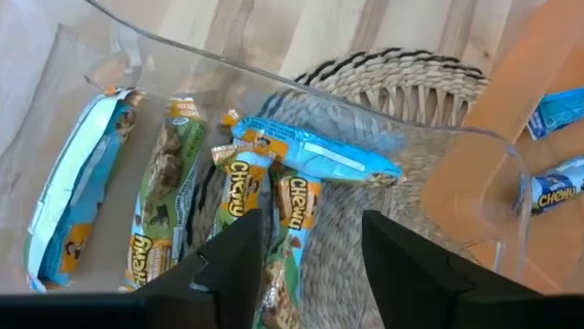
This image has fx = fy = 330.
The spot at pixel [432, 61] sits 27.6 centimetres from the camera.
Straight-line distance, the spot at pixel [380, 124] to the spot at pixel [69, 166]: 21.4 centimetres.
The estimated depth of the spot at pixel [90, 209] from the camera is 19.6 centimetres.
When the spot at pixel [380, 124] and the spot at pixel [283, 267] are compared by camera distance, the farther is the spot at pixel [380, 124].
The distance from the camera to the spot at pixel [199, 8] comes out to 23.2 centimetres.
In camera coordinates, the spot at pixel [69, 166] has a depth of 18.2 centimetres.
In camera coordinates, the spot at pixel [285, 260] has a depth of 20.6 centimetres.
